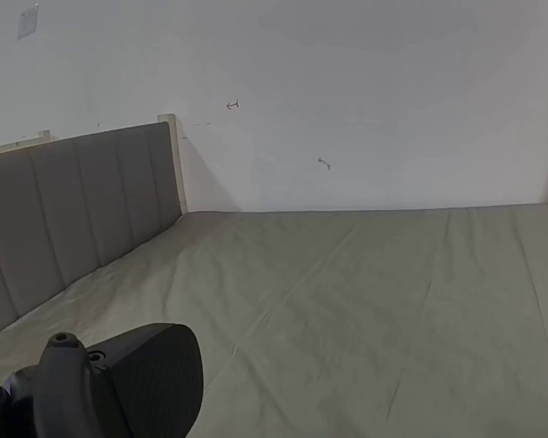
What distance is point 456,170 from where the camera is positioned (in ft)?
3.392

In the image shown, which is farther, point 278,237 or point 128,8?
point 128,8

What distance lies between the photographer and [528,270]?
590 millimetres

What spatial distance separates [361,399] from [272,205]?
929 mm

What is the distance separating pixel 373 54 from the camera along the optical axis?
3.276ft

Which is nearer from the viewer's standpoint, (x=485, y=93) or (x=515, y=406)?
(x=515, y=406)

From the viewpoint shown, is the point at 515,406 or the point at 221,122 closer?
the point at 515,406

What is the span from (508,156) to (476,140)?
5.29 inches

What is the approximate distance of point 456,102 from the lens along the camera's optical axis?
96.0 cm

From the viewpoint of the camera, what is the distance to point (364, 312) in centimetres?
60.0

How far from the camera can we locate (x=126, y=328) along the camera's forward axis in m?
0.642

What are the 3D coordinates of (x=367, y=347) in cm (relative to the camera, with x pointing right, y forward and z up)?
(13.4, 51.0, -20.6)

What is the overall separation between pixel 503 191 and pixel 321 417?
39.80 inches

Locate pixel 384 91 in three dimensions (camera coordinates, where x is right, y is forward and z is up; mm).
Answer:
(348, 1028, 418)

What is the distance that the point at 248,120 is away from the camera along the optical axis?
1215 millimetres

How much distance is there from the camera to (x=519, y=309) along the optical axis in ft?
1.602

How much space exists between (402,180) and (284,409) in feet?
2.937
